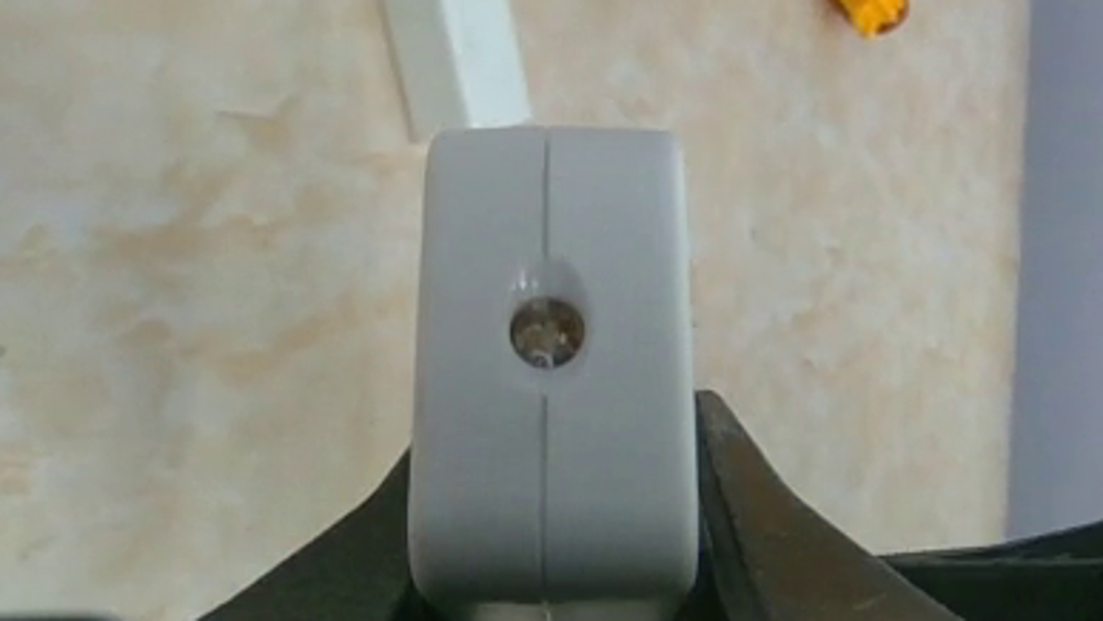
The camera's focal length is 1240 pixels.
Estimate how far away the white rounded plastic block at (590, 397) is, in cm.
9.5
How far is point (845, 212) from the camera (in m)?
0.61
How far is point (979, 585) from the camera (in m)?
0.31
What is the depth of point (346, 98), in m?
0.34
